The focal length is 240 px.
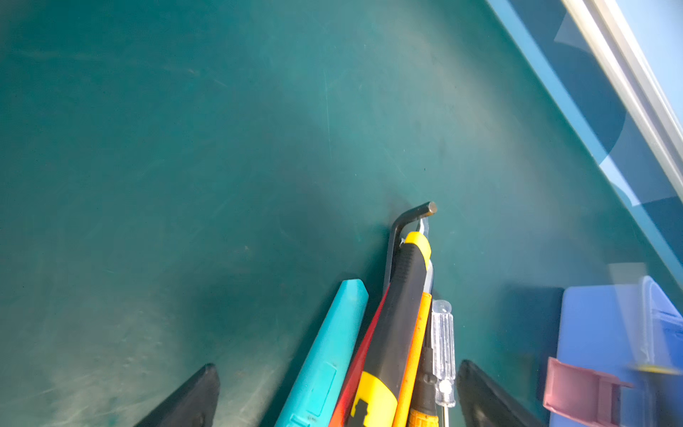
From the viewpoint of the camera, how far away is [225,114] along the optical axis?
0.509ft

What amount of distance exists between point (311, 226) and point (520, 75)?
1.262 ft

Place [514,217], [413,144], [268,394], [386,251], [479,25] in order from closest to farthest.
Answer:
1. [268,394]
2. [386,251]
3. [413,144]
4. [514,217]
5. [479,25]

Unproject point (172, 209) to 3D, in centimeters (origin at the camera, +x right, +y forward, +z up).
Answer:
(-9.3, 13.4, 1.0)

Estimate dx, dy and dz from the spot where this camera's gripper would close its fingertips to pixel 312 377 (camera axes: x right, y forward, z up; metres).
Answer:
(-0.014, 0.044, -0.029)

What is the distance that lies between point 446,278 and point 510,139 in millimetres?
207

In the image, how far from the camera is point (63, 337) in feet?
0.355

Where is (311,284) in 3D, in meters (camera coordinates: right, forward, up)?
(-0.017, 0.161, -0.035)

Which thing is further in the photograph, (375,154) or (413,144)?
(413,144)

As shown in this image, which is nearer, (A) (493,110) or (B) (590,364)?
(B) (590,364)

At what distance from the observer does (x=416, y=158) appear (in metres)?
0.222

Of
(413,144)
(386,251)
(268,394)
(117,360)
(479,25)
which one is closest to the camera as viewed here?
(117,360)

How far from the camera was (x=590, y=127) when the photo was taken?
391mm

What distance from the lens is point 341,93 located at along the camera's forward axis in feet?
0.648

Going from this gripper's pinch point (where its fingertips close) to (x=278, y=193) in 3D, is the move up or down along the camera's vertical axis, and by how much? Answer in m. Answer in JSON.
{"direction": "up", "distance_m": 0.073}

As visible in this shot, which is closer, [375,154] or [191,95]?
[191,95]

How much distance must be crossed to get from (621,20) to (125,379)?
562 millimetres

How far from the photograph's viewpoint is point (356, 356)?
0.514 ft

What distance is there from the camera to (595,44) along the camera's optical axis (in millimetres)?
304

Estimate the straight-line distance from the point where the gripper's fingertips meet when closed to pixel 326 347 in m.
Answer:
0.055

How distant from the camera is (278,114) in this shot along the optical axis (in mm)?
171

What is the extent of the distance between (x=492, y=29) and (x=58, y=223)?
0.479m

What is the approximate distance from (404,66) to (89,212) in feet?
0.873

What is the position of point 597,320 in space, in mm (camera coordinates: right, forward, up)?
(267, 243, -87)

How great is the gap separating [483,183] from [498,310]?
12.4cm

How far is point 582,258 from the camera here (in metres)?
0.330

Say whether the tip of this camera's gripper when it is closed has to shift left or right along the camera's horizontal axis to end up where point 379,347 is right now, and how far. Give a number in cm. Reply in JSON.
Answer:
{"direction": "right", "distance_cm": 2.6}
